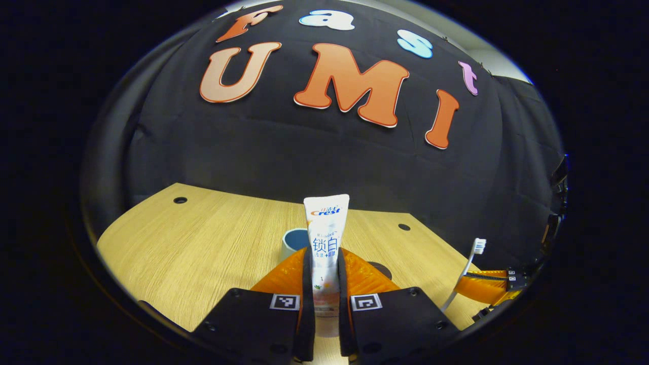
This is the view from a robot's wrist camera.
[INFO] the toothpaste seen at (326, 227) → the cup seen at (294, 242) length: 209 millimetres
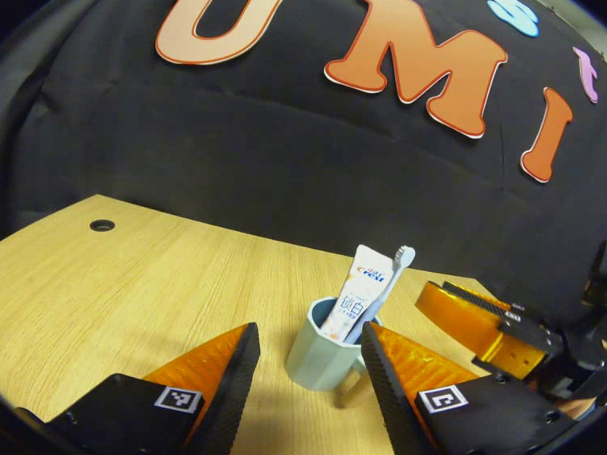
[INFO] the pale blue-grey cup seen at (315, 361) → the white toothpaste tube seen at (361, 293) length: 99 millimetres
